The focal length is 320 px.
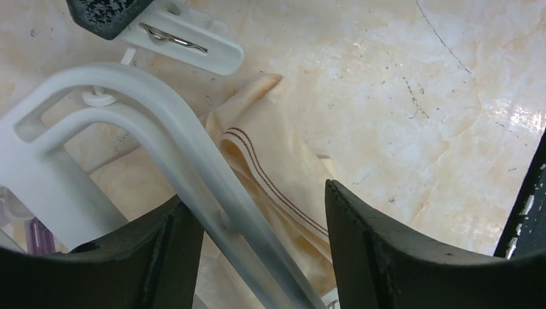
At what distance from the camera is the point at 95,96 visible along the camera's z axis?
0.099m

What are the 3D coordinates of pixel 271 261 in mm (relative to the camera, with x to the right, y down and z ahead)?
(-1, 38, 114)

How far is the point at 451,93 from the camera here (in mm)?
209

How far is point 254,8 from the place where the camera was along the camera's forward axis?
7.48 inches

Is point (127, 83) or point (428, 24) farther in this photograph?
point (428, 24)

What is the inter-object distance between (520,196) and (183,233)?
0.232 m

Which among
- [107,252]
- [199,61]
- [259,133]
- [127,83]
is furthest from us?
[259,133]

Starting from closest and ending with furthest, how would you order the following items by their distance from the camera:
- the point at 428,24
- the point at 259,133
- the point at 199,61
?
the point at 199,61, the point at 259,133, the point at 428,24

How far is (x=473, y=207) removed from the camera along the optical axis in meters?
0.219

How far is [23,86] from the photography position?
0.182m

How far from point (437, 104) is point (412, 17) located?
5.8cm

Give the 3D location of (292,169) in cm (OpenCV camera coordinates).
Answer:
(1.1, 0.9, 18.5)

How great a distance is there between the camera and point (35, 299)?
0.148ft

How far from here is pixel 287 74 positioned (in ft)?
0.645

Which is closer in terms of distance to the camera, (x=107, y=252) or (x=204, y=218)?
(x=107, y=252)

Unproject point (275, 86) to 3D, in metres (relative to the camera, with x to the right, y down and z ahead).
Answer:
(0.001, -0.042, 0.196)

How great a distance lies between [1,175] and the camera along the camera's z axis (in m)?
0.110

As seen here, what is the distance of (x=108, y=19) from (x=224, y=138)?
0.298 feet

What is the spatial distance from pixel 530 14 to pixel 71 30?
29.0 centimetres

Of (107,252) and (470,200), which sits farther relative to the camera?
(470,200)

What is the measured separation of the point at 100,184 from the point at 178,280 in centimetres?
11.5

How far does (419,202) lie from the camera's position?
0.704ft

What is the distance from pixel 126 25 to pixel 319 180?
0.445 feet
